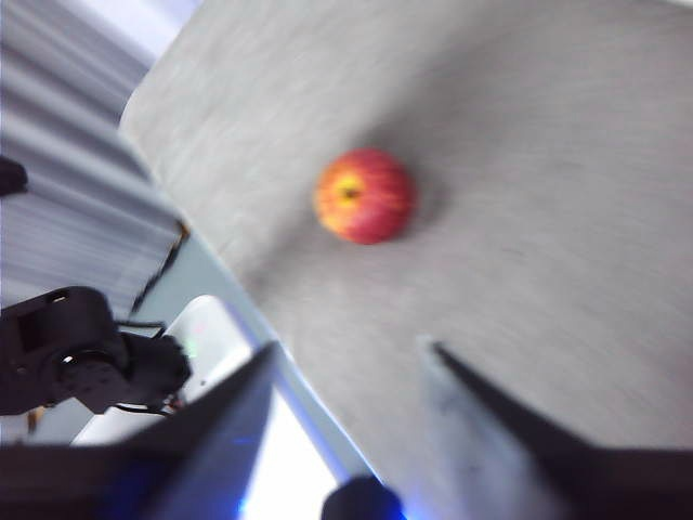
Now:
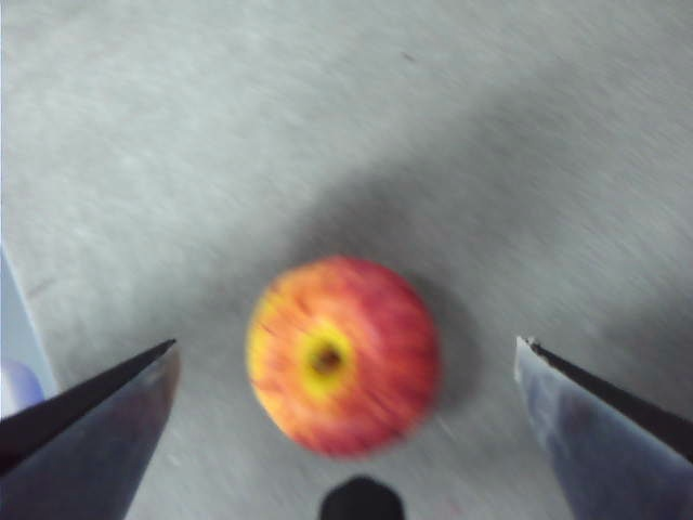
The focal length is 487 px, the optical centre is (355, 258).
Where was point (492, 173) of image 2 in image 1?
[432, 99]
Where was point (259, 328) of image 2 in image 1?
[319, 195]
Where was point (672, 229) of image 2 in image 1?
[530, 85]
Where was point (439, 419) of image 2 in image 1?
[429, 227]
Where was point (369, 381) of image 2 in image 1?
[367, 191]
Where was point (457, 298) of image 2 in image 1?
[427, 166]
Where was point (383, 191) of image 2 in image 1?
[379, 131]
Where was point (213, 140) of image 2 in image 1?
[290, 143]
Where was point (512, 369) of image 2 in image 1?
[461, 188]
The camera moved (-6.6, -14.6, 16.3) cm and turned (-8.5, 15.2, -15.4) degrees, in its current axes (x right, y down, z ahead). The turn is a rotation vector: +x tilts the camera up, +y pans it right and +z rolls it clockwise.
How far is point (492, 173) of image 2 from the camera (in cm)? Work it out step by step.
Same point in image 1: (432, 99)
Lens distortion: small
Corrected for the turn = (432, 99) rotated by (8.5, -15.2, 15.4) degrees = (355, 29)
Parallax in y = 29 - 173 = -144 px
Pixels from centre = 29 - 258 = -229 px
Depth = (focal length * move down - pixels from centre * move ahead) / parallax = (487 * (-14.6) - (-229) * 16.3) / (-144) = (-7110.2 - (-3732.7)) / (-144) = -3377.5 / (-144) = 23.5 cm
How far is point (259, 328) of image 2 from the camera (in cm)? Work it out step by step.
Same point in image 1: (319, 195)
Lens distortion: small
Corrected for the turn = (319, 195) rotated by (8.5, -15.2, 15.4) degrees = (212, 88)
Parallax in y = 88 - 328 = -240 px
Pixels from centre = 88 - 258 = -170 px
Depth = (focal length * move down - pixels from centre * move ahead) / parallax = (487 * (-14.6) - (-170) * 16.3) / (-240) = (-7110.2 - (-2771)) / (-240) = -4339.2 / (-240) = 18.1 cm
